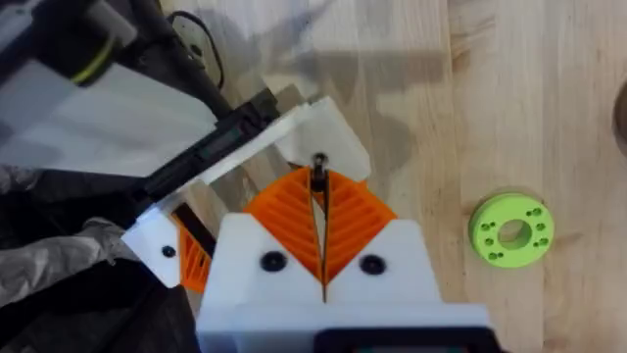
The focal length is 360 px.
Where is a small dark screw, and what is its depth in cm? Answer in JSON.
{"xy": [370, 263], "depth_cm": 14.0}
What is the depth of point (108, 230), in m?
1.290
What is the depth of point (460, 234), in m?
0.425
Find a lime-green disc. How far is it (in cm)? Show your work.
Position in the image: (507, 253)
Endpoints: (469, 230), (554, 230)
Size in pixels = 554 - 469 = 85 px
True size: about 9.1 cm
Depth = focal length * true size / size in pixels = 360 * 9.1 / 85 = 38.5 cm
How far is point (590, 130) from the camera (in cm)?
38.4
